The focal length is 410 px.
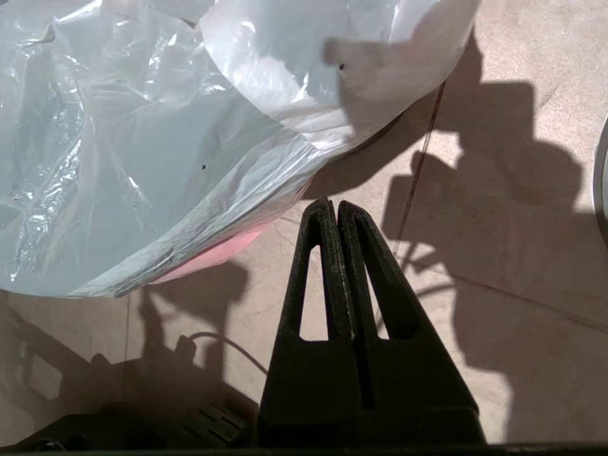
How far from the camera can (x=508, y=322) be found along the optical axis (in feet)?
1.10

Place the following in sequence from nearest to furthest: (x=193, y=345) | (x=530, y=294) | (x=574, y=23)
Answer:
(x=574, y=23) → (x=530, y=294) → (x=193, y=345)

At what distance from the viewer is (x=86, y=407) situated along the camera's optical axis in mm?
611

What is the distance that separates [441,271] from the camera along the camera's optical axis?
1.152ft

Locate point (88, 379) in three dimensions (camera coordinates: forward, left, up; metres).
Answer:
(0.595, 0.315, -0.222)

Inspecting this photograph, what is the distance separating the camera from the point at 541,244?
31.4cm

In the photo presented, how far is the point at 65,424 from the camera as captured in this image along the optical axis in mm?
516

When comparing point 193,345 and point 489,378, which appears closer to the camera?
point 489,378

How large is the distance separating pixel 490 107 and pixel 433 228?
0.10 meters

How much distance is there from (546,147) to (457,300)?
0.14 metres

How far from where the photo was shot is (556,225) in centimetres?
30.8

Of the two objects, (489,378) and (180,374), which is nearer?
(489,378)

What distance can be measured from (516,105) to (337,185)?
6.20 inches

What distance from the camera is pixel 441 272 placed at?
0.35 metres

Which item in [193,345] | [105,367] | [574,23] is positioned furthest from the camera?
[105,367]

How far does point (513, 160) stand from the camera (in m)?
0.31

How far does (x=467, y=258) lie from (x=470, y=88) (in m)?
0.14

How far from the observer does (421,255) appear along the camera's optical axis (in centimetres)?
35.5

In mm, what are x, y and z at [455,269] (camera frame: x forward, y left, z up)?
(346, -128, -35)

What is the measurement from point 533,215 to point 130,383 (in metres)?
0.53

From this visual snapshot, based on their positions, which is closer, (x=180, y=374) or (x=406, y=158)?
(x=406, y=158)

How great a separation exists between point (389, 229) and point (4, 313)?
2.099ft

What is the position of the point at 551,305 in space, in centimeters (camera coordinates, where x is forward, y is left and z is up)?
(31.9, -19.5, -6.1)
